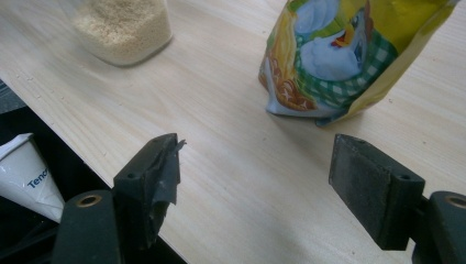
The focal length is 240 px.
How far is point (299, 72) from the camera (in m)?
0.138
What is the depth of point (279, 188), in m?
0.148
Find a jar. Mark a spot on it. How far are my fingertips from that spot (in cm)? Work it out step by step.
Where the fingertips would meet: pixel (251, 146), depth ≈ 11.2 cm
Jar: pixel (122, 26), depth ≈ 19.4 cm
Ahead = object depth − fingertip depth = 19.4 − 11.2 = 8.2 cm
Right of the fingertips ≈ -9.9 cm
Down from the fingertips ≈ -9.2 cm
Distance = √(ahead² + right² + down²) = √(8.2² + (-9.9)² + (-9.2)²) = 15.8 cm
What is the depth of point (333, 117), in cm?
15.0
